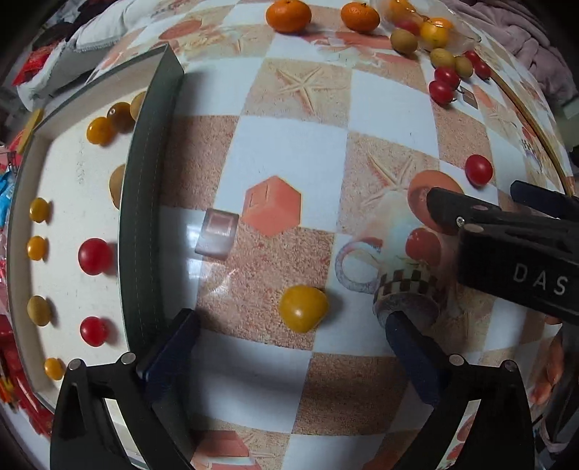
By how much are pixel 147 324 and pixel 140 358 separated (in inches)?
1.35

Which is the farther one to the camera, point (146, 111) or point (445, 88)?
point (445, 88)

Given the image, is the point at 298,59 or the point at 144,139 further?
the point at 298,59

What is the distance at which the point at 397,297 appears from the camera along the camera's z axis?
0.366ft

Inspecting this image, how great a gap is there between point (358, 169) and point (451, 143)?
0.085 m

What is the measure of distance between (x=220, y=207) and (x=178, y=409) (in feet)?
0.413

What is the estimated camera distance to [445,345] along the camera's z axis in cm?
10.9

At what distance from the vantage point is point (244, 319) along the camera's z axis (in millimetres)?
111

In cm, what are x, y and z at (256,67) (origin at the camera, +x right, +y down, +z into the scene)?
(-2.6, -13.2, 12.3)

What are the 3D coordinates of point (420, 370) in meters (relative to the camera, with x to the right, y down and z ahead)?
(0.050, 0.048, 0.066)

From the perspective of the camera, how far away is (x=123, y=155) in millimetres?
114

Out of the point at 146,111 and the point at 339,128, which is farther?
the point at 339,128

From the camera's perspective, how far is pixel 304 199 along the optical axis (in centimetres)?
11.5

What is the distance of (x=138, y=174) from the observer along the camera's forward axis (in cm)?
9.0

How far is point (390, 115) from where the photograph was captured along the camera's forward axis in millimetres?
120

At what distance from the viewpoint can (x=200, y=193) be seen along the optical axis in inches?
4.56

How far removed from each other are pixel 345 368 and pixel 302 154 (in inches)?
4.80

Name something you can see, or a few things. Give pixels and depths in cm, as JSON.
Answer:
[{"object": "tray", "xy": [141, 203], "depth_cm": 9.5}, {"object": "yellow cherry tomato", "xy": [303, 308], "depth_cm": 9.4}]
